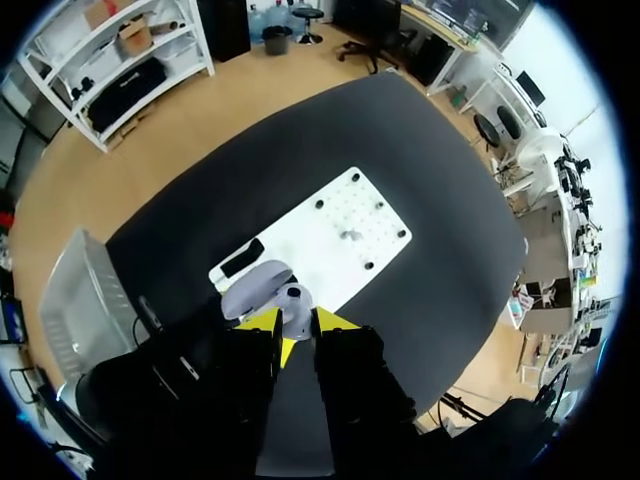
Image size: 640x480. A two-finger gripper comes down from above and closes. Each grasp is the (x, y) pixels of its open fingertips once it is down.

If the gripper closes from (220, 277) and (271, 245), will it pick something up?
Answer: Yes

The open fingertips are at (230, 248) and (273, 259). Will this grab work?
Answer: No

